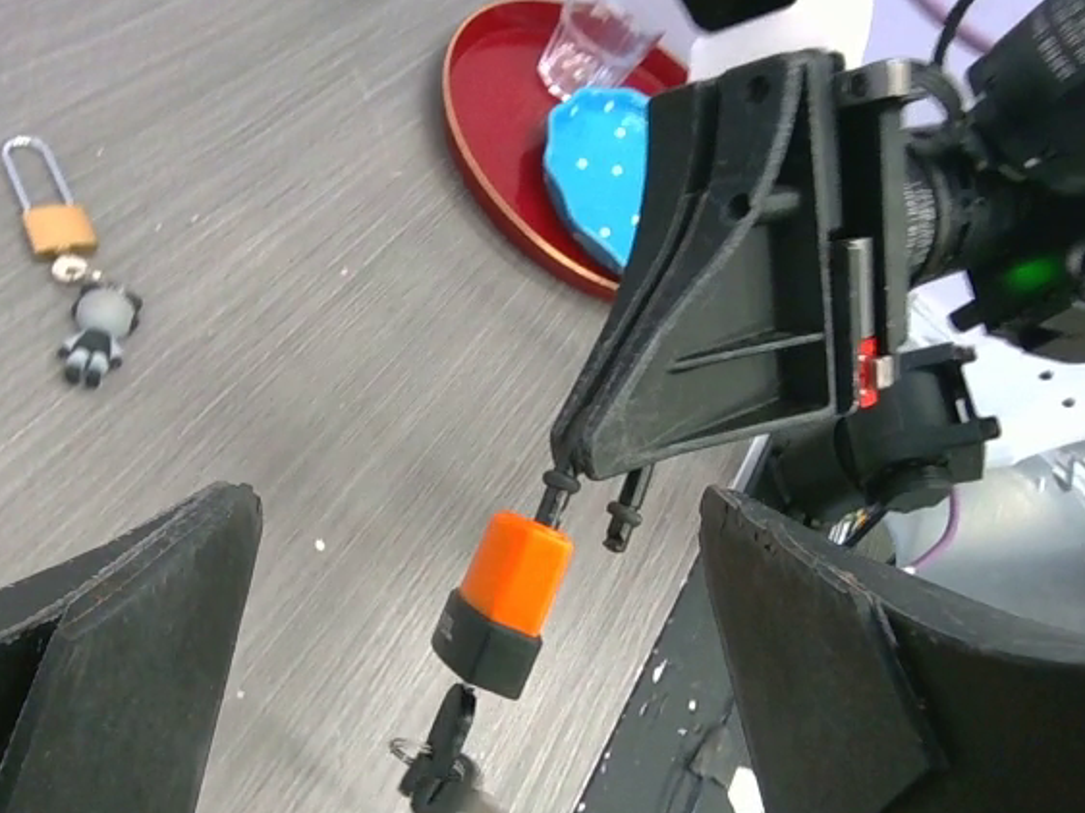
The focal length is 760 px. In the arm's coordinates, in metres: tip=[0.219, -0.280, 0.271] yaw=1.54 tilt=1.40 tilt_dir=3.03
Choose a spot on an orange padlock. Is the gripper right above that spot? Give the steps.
Orange padlock: pixel (58, 226)
Spot straight below the gripper: (268, 690)
Error right in the picture ≈ -0.140 m
Error up in the picture ≈ 0.219 m
Picture right, in the arm's axes = (cos(yaw), sin(yaw)) = (cos(1.54), sin(1.54)) = (0.031, 1.000)
Picture up, in the arm's axes = (-sin(yaw), cos(yaw)) = (-1.000, 0.031)
Move = error right * picture right + error up * picture up = -0.140 * (0.031, 1.000) + 0.219 * (-1.000, 0.031) = (-0.223, -0.133) m
New position = tip + move = (0.219, -0.280) + (-0.223, -0.133) = (-0.004, -0.413) m
Length of the move = sqrt((-0.223)^2 + (-0.133)^2) = 0.260 m
Lined up (within 0.02 m)? 0.260 >= 0.02, so no
